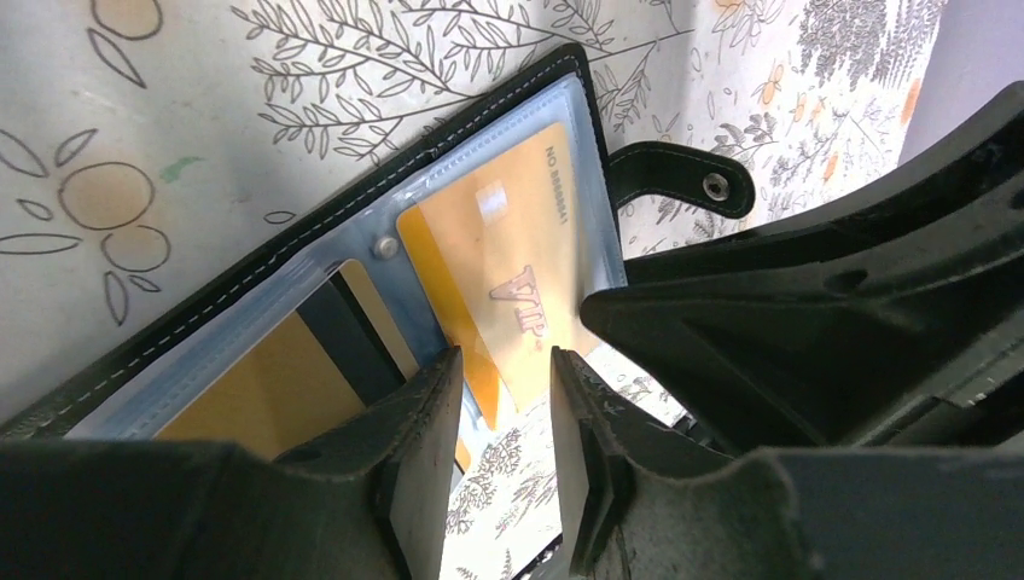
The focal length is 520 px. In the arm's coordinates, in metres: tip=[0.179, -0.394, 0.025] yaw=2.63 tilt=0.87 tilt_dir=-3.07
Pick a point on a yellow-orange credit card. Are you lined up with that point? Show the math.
Yellow-orange credit card: pixel (488, 235)
Where the gripper would land if it went straight down: (486, 349)
Gap right in the picture ≈ 0.001 m
Gap up in the picture ≈ 0.036 m
Picture right, in the arm's axes = (cos(yaw), sin(yaw)) = (cos(2.63), sin(2.63)) = (-0.872, 0.490)
Picture up, in the arm's axes = (-sin(yaw), cos(yaw)) = (-0.490, -0.872)
Move = gap right × picture right + gap up × picture up = 0.001 × (-0.872, 0.490) + 0.036 × (-0.490, -0.872) = (-0.019, -0.031) m
Goal = tip + move = (0.179, -0.394) + (-0.019, -0.031) = (0.160, -0.425) m
Length of the move = √((-0.019)² + (-0.031)²) = 0.036 m
Lined up (within 0.02 m)? 0.036 ≥ 0.02, so no
